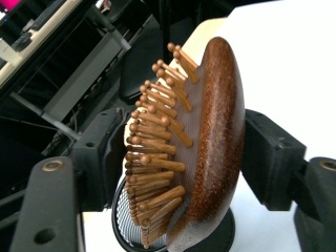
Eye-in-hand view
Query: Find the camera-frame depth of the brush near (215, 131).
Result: The camera is 0.065 metres from the brush near (215, 131).
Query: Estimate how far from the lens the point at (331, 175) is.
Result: 0.068 metres from the camera.
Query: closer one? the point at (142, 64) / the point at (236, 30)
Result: It looks like the point at (236, 30) is nearer.
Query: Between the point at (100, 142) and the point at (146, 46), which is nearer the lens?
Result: The point at (100, 142) is closest.
